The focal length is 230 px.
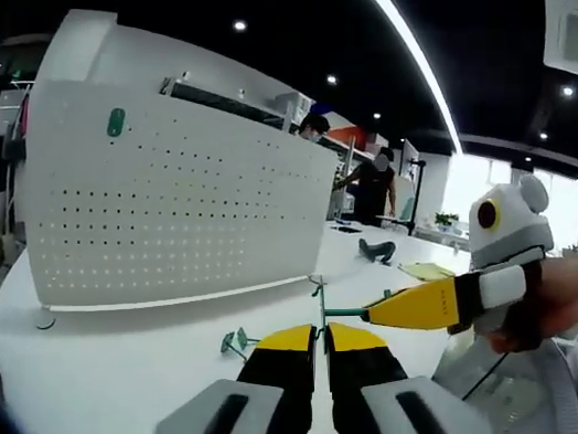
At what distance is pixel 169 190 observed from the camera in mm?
359

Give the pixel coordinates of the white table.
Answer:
[100,377]

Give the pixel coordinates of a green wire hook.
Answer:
(339, 311)

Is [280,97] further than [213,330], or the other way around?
[280,97]

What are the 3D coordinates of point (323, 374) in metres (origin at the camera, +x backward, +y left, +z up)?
(-0.285, -0.045, -0.233)

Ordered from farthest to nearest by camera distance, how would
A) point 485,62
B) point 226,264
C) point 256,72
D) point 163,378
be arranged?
point 256,72 → point 485,62 → point 226,264 → point 163,378

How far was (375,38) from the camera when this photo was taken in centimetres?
209.3

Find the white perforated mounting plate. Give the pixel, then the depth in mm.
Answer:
(178, 210), 379 mm

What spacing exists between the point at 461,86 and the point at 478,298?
12.936 ft

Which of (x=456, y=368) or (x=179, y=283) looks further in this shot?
(x=179, y=283)

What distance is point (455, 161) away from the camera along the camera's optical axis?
14.654 ft

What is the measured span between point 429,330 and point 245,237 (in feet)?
1.522

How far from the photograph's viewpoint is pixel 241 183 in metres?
0.455

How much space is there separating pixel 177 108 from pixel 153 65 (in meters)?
2.639

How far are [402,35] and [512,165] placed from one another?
479.5cm

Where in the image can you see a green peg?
(115,122)

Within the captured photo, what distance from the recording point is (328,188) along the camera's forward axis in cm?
64.3

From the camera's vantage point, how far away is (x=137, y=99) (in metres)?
0.277

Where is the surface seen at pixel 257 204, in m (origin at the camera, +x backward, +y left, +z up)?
(-0.497, 0.068, 0.026)

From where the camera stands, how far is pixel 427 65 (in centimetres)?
179.5

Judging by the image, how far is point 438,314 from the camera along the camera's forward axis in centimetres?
9.2
